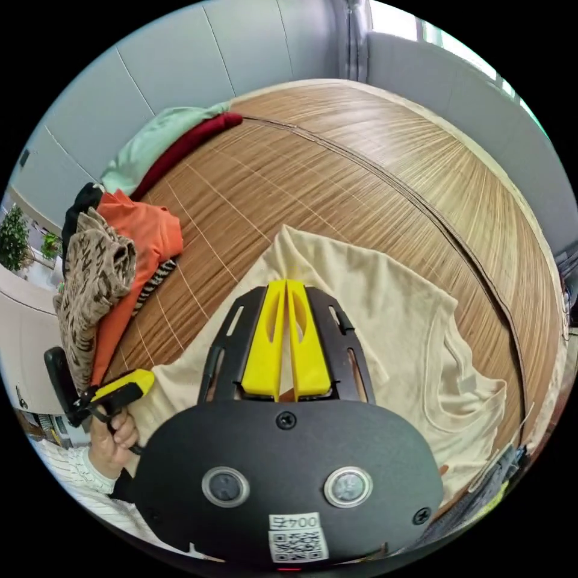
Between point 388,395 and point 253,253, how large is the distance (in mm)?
219

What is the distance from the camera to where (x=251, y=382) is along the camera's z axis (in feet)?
0.200

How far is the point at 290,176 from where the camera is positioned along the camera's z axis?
0.220 metres

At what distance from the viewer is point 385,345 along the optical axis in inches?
5.84

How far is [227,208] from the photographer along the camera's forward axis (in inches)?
8.60

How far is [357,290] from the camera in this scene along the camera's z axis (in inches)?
6.45

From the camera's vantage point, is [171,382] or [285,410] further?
[171,382]

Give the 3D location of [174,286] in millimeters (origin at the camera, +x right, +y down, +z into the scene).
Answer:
(-156, -8, 197)

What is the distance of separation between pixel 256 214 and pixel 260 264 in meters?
0.079

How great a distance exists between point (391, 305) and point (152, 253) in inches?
11.53

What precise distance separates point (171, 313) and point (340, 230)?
23.9 cm

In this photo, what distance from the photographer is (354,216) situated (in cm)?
18.9

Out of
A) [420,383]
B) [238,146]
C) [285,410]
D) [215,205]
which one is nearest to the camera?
[285,410]

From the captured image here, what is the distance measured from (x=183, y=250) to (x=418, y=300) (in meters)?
0.308

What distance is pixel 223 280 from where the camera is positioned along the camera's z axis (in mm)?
189

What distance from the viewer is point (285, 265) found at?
6.97 inches

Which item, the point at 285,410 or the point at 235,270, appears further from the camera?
the point at 235,270

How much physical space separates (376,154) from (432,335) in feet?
1.001

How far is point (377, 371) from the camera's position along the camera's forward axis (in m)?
0.143

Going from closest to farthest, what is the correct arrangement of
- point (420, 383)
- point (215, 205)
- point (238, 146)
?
point (420, 383), point (215, 205), point (238, 146)

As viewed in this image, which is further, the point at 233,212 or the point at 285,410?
the point at 233,212

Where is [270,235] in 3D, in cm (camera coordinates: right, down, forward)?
(-2.4, -7.0, 19.7)

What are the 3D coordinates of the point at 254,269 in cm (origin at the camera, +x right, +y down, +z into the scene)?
(-3.8, -2.5, 18.1)
